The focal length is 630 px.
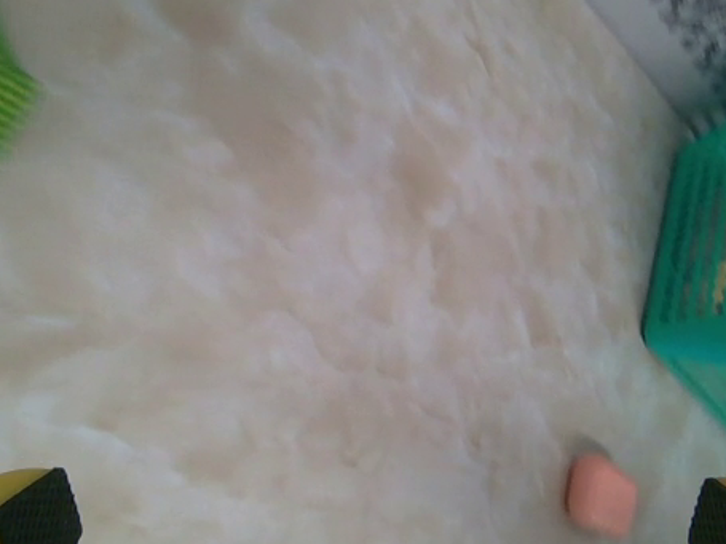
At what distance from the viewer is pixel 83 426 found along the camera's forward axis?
208 millimetres

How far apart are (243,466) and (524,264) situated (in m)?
0.21

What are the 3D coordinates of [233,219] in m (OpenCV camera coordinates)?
(-0.051, -0.021, 0.252)

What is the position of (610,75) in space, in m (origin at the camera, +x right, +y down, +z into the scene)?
(0.187, -0.148, 0.467)

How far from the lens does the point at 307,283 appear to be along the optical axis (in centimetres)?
27.2

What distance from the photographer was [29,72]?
20.7 cm

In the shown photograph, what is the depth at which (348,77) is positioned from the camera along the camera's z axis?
297 millimetres

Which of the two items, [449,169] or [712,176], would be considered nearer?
[449,169]

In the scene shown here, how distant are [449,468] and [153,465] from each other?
15.6 cm

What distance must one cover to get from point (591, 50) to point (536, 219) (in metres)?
0.15

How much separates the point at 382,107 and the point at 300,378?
138 mm

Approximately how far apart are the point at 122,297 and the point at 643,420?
390mm

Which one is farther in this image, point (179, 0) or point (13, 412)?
point (179, 0)

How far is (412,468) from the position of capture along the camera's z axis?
0.30 meters

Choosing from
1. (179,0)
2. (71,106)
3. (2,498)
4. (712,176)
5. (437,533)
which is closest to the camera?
(2,498)

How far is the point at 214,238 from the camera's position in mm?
245

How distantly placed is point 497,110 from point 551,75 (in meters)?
0.07

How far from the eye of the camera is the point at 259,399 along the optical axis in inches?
9.91

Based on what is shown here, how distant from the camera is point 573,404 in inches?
15.68

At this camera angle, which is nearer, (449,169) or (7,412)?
(7,412)

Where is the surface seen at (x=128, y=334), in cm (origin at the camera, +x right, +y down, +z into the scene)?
(-8.2, 2.2, 22.1)

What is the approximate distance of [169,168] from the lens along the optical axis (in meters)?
0.24

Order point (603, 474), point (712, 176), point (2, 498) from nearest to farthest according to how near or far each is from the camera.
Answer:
point (2, 498)
point (603, 474)
point (712, 176)
